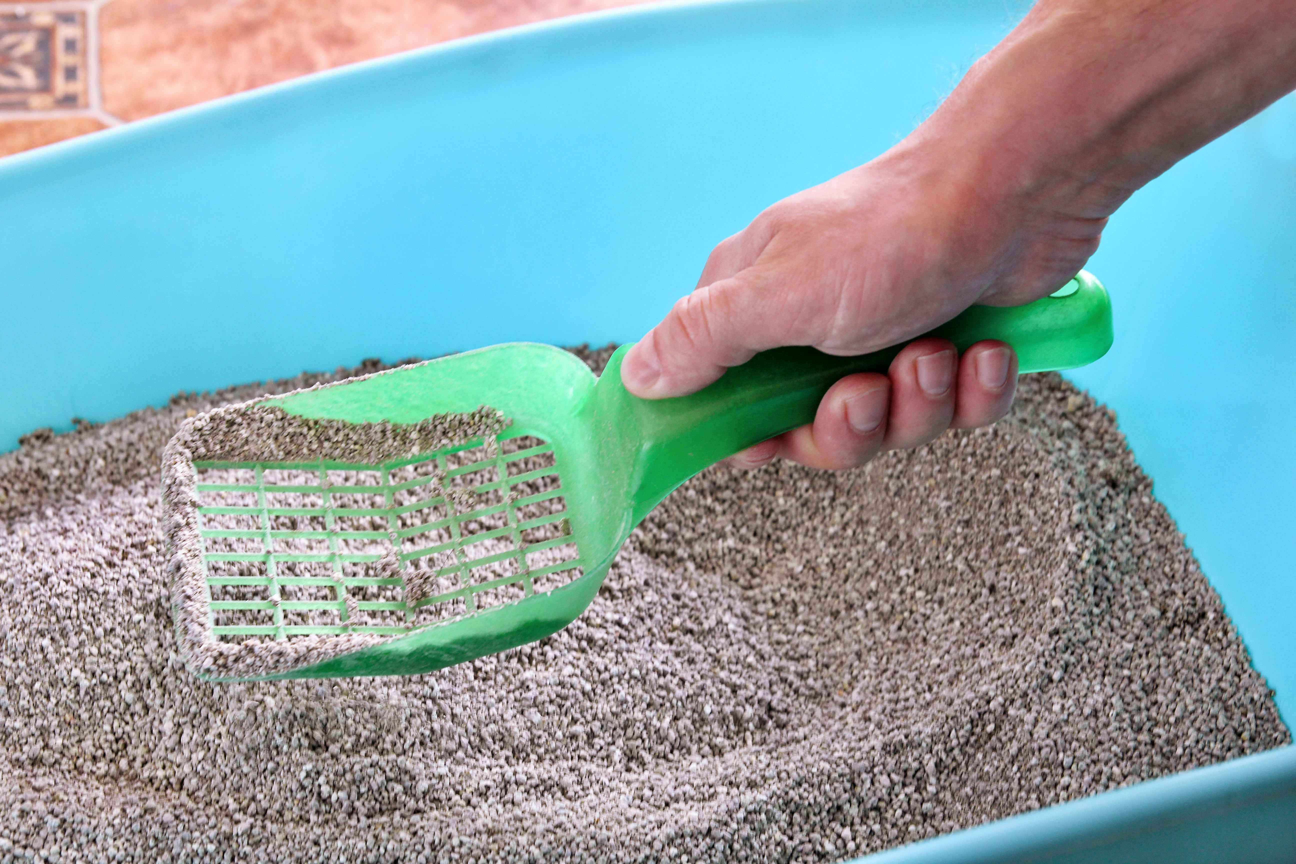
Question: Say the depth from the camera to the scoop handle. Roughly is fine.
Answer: 392 mm from the camera.

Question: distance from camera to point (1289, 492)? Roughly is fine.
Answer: Roughly 454 mm from the viewpoint.

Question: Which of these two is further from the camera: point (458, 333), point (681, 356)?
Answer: That would be point (458, 333).

